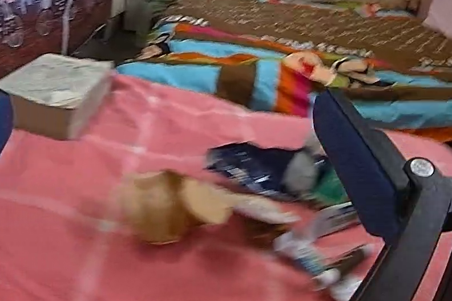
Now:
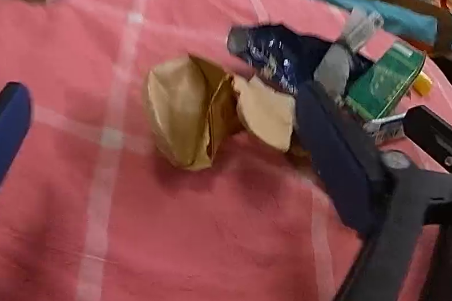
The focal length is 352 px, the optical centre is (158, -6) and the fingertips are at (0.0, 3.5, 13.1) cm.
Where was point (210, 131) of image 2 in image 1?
[175, 218]
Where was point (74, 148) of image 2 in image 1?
[78, 230]
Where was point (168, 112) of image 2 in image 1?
[143, 206]
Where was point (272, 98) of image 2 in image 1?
[216, 193]
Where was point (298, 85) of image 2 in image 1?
[267, 187]
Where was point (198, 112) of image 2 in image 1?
[168, 206]
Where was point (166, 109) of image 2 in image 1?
[142, 204]
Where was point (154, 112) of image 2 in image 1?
[132, 206]
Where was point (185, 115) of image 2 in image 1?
[158, 208]
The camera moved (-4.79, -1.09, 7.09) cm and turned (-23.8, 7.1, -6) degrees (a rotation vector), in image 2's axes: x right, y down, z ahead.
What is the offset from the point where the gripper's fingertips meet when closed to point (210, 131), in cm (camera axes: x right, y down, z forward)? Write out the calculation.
In image 1: (175, 218)
Lens distortion: significant, but it mostly cancels in the depth
Without the rotation = (175, 218) rotated by (23.8, -7.1, 6) degrees = (118, 47)
Disparity in x = 118 − 210 = -92 px
Pixels from centre = 118 − 158 = -40 px
Depth = (focal length × move right − pixels from centre × move ahead) / disparity = (352 × (-4.79) − (-40) × 7.09) / (-92) = (-1686.08 − (-283.6)) / (-92) = -1402.48 / (-92) = 15.2 cm
Right of the camera ≈ 2.4 cm
Down from the camera ≈ 6.4 cm
Offset = (right, down, depth) − fingertips = (2.4, 6.4, 15.2) − (0.0, 3.5, 13.1) = (2.4, 2.9, 2.1) cm
Would the fingertips close on that exact spot? no
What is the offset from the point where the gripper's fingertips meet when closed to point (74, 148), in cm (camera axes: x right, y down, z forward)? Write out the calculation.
In image 1: (78, 230)
Lens distortion: too large to triangulate
Depth ≈ 14.1 cm
Right of the camera ≈ -3.7 cm
Down from the camera ≈ 6.8 cm
Offset = (right, down, depth) − fingertips = (-3.7, 6.8, 14.1) − (0.0, 3.5, 13.1) = (-3.7, 3.3, 1.0) cm
Would the fingertips close on that exact spot? no
